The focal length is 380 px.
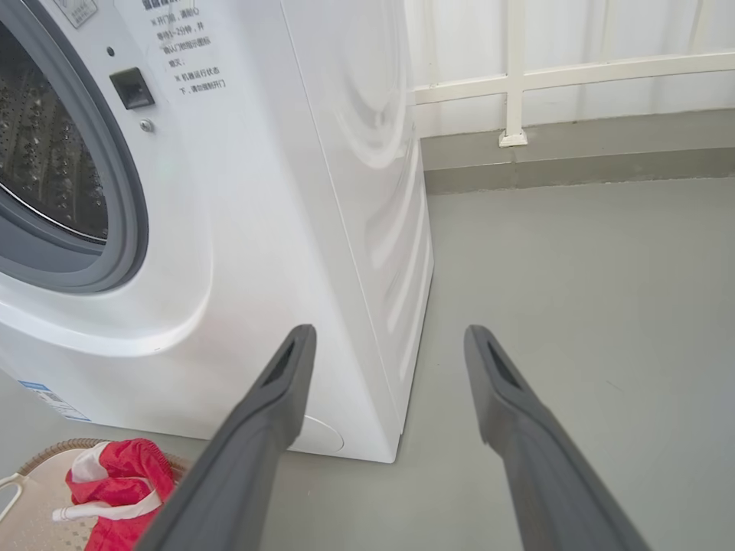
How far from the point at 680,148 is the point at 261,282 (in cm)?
102.9

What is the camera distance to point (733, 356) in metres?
0.499

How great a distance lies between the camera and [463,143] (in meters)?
1.062

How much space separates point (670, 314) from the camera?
1.898 ft

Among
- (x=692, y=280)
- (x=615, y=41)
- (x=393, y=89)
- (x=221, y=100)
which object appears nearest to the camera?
(x=221, y=100)

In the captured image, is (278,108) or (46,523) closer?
(278,108)

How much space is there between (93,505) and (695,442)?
66.2cm

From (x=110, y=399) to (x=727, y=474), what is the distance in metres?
0.778

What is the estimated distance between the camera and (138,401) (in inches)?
19.85

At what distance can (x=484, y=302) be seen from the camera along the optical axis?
688 millimetres

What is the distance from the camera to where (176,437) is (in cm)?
57.2

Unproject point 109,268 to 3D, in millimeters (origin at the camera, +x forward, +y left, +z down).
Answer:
(360, 248, -6)

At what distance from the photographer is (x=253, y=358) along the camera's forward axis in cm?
37.0

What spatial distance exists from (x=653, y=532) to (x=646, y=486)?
49mm

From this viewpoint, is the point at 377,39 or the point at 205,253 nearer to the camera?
the point at 205,253

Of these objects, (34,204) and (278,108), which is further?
(34,204)

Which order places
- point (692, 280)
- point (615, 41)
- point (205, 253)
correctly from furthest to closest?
1. point (615, 41)
2. point (692, 280)
3. point (205, 253)

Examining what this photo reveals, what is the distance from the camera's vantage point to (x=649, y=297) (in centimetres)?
61.5

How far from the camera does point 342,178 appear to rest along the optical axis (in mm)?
299

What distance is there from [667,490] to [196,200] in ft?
1.832

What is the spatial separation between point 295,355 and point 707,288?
781 millimetres

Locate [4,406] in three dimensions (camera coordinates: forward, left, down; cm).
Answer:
(75.1, 74.1, 26.9)

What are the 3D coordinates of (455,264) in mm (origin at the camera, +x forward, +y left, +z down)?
(788, -185, -24)
